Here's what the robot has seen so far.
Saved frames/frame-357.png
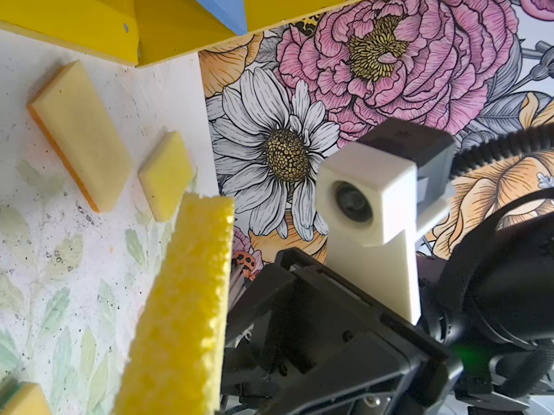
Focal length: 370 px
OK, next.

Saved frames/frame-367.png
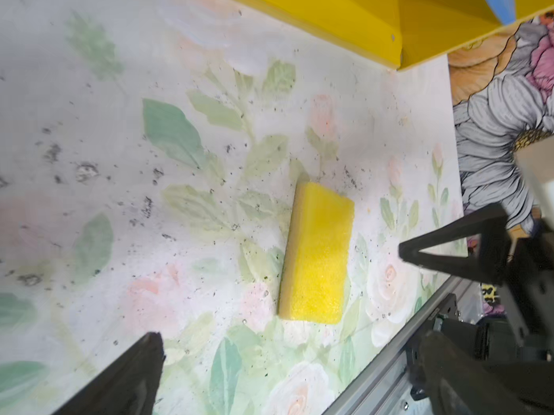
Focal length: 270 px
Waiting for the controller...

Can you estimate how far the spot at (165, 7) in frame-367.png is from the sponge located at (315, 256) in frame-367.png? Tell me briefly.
Straight line: 21.3 centimeters.
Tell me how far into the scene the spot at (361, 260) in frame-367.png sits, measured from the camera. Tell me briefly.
About 32.0 centimeters.
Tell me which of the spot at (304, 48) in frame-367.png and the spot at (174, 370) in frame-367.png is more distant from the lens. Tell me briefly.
The farther one is the spot at (304, 48) in frame-367.png.
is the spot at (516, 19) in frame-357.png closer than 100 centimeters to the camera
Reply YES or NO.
YES.
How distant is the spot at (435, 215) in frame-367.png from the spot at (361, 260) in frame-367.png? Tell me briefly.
approx 24.8 centimeters
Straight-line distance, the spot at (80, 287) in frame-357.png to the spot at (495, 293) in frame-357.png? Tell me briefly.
Approximately 29.6 centimeters.
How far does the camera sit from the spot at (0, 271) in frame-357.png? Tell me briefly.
Roughly 22.2 centimeters.
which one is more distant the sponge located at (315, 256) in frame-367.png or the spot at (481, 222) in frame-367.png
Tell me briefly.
Farther: the sponge located at (315, 256) in frame-367.png
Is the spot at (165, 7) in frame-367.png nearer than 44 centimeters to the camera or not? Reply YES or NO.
YES.
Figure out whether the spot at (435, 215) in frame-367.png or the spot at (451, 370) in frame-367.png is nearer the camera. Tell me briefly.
The nearer one is the spot at (451, 370) in frame-367.png.
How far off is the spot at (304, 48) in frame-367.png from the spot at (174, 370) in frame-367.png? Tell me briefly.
The distance is about 28.3 centimeters.
